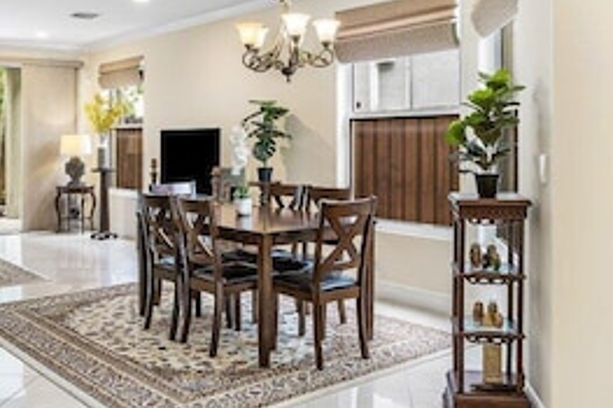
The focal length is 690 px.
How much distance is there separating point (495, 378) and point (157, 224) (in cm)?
217

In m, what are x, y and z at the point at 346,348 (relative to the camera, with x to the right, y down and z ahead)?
(0.22, 0.83, 4.22)

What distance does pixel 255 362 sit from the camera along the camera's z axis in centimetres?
391

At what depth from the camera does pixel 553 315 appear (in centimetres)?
282

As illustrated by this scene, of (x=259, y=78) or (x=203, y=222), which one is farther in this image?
(x=259, y=78)

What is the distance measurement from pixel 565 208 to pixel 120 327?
296 centimetres

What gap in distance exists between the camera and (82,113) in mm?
9426

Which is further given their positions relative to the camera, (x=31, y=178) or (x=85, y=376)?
(x=31, y=178)

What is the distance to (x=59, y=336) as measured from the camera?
4335mm

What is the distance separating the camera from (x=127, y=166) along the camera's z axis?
8.84 m

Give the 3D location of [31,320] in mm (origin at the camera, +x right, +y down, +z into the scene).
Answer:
(-1892, 784, 4722)

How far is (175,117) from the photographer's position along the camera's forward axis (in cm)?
756

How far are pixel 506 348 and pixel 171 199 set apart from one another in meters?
1.97

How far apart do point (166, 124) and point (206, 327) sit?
372 cm

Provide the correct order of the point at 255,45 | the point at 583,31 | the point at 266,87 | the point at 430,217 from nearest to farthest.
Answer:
1. the point at 583,31
2. the point at 255,45
3. the point at 430,217
4. the point at 266,87

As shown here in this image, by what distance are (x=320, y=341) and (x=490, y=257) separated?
111 centimetres

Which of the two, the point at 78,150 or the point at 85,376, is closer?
the point at 85,376

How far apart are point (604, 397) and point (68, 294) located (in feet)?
13.3

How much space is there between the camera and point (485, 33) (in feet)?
13.4

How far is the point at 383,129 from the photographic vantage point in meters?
5.41

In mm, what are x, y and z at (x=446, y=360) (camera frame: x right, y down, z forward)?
(773, 861, 4082)

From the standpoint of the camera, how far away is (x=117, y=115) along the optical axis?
885 centimetres

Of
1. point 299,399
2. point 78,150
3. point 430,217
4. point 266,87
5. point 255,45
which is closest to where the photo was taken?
point 299,399
